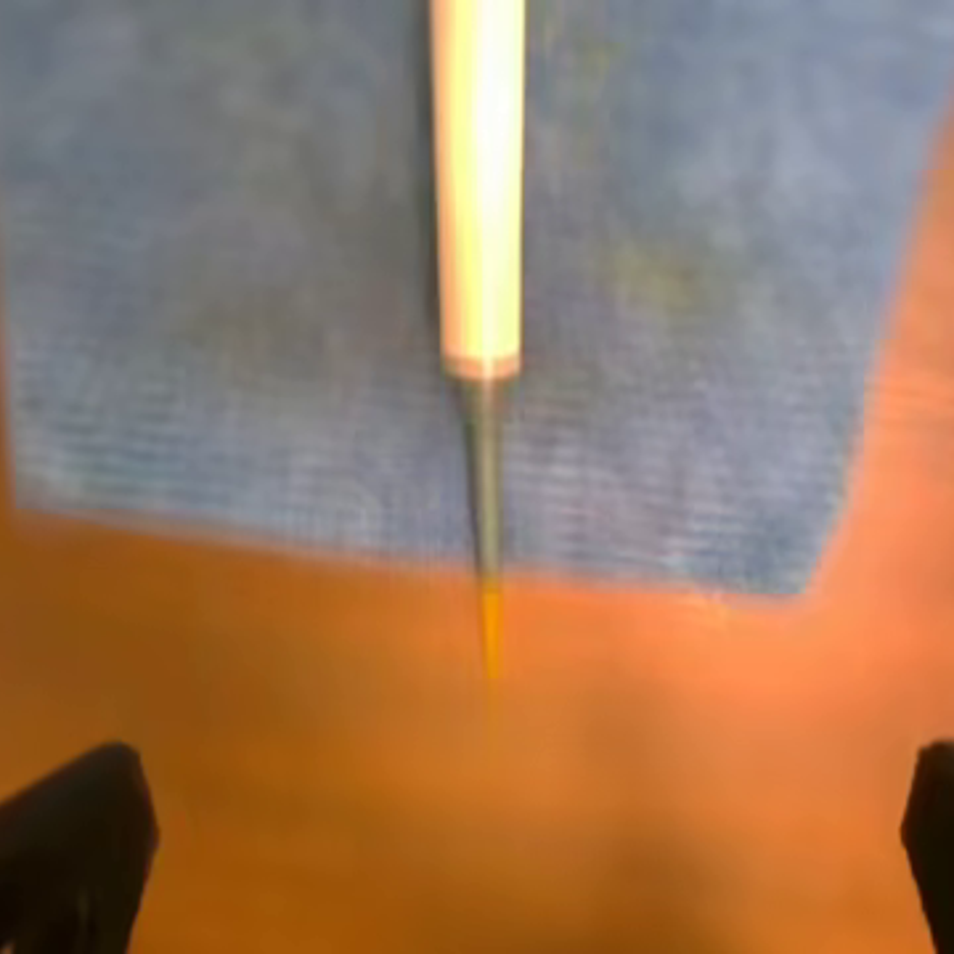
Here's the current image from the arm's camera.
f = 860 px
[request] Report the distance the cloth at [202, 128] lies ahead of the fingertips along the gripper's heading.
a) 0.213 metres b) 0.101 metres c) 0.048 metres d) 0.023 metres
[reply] a) 0.213 metres
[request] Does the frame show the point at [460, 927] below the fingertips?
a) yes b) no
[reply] a) yes
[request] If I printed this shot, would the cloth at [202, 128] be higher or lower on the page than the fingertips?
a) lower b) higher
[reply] b) higher
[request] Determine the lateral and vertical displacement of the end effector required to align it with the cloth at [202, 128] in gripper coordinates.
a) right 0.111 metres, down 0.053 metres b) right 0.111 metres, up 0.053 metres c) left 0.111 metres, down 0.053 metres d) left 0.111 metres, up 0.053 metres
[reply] d) left 0.111 metres, up 0.053 metres
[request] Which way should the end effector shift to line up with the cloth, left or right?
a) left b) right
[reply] a) left
